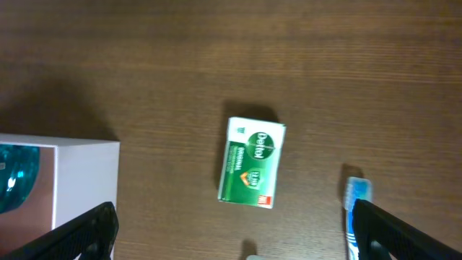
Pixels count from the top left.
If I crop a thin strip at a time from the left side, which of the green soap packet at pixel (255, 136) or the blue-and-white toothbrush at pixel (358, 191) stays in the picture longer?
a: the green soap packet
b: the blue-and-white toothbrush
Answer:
b
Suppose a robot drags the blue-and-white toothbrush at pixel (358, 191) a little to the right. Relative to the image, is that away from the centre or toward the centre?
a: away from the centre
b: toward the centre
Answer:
a
